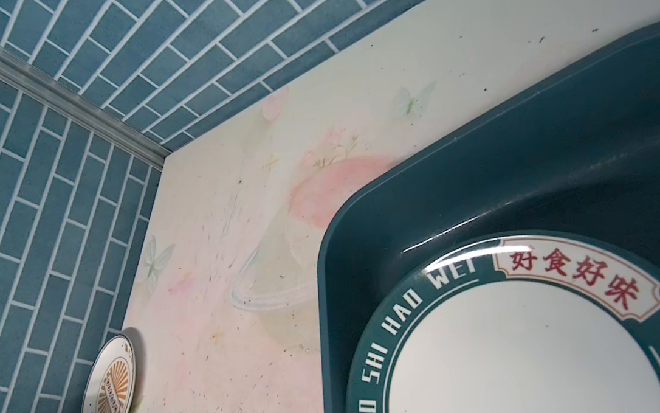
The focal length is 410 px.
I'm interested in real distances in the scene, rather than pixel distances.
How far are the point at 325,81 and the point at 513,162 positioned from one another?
0.968 ft

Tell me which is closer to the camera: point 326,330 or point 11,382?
point 326,330

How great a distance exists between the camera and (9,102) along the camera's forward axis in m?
0.649

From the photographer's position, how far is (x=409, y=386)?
25.7cm

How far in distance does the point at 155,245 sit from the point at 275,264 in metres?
0.333

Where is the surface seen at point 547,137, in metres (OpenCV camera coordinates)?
(0.129, -0.035, 0.287)

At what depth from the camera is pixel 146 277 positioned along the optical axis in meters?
0.665

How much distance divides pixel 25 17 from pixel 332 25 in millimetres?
441

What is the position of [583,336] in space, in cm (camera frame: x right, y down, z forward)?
(12.4, 6.3, 22.0)

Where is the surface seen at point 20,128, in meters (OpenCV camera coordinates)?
(-0.526, -0.126, 0.654)

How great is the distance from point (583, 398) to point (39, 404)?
0.736 metres

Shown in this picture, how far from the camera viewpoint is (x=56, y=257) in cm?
64.8

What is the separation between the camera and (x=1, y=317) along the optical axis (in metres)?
0.563

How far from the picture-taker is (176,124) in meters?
0.765

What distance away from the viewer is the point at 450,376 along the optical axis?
0.248 meters

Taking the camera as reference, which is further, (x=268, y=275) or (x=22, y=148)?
(x=22, y=148)

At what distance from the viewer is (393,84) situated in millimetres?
460

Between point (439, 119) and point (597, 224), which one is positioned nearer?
point (597, 224)

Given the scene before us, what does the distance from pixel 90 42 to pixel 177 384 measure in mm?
490

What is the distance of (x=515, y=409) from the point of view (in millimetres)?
222

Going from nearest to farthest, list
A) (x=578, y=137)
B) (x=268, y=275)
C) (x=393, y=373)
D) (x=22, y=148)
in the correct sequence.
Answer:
(x=393, y=373) → (x=578, y=137) → (x=268, y=275) → (x=22, y=148)

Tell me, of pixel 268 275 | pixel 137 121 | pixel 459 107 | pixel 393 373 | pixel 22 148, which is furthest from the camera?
pixel 137 121

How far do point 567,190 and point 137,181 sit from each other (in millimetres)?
741
